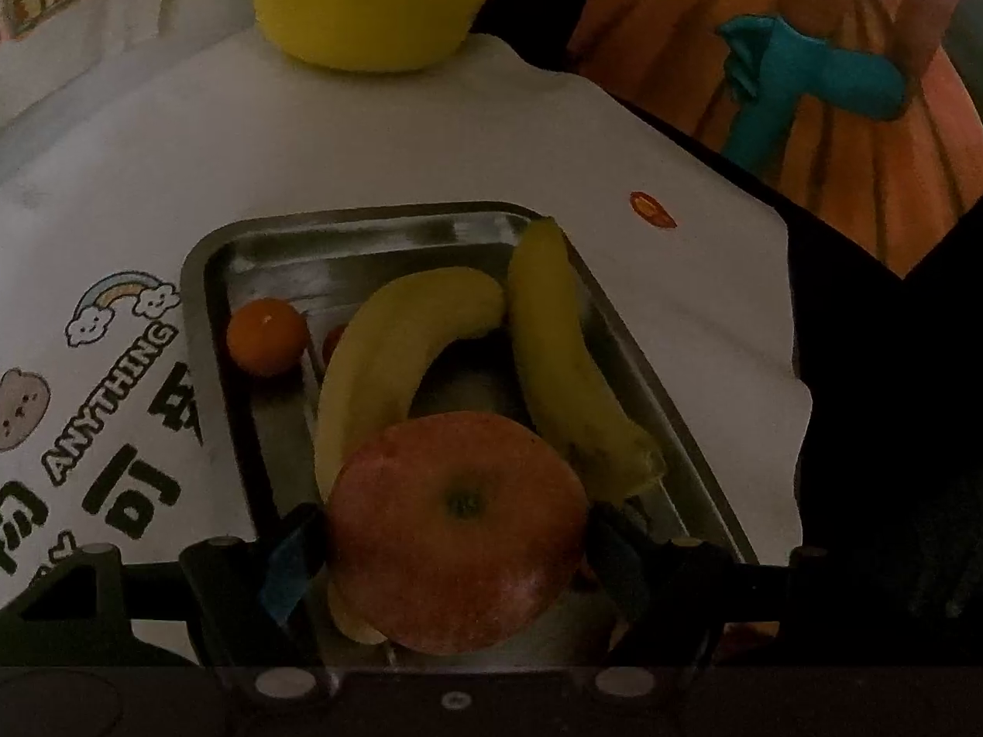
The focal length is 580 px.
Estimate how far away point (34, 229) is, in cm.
24.5
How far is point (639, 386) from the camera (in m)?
0.273
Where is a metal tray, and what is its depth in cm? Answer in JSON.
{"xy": [314, 260], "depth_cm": 28.1}
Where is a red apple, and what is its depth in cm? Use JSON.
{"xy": [456, 515], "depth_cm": 12.9}
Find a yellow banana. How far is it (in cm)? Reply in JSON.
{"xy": [576, 414], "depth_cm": 22.4}
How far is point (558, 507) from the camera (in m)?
0.134
